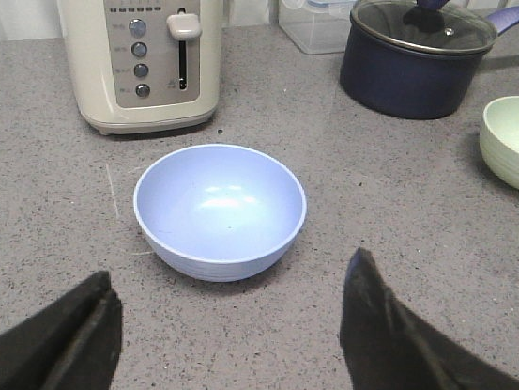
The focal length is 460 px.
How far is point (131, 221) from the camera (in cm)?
41.0
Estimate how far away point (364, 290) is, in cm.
10.2
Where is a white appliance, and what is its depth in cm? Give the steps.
Location: (144, 56)
Opposite edges: (69, 67), (220, 67)
Span in pixels = 220 - 69 = 151 px
Physical span ≈ 14.5 cm
Distance from the camera = focal length * physical span / span in pixels = 460 * 14.5 / 151 = 44.2 cm
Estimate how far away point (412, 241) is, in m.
0.41
